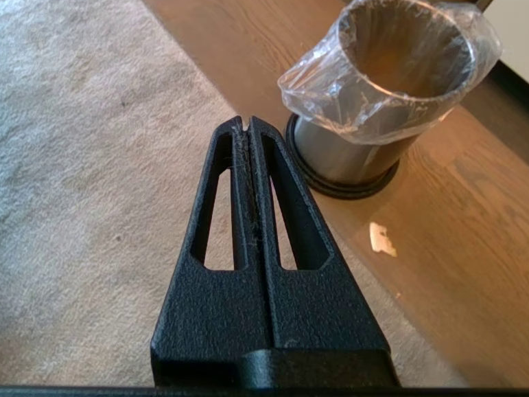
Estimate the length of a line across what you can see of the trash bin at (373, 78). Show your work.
Physical size ≈ 18.8 cm
Endpoints: (326, 34), (428, 128)
Size in pixels = √((428 - 326)² + (128 - 34)²) = 139 px
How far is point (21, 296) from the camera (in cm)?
73.9
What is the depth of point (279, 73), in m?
1.011
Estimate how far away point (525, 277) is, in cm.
80.2
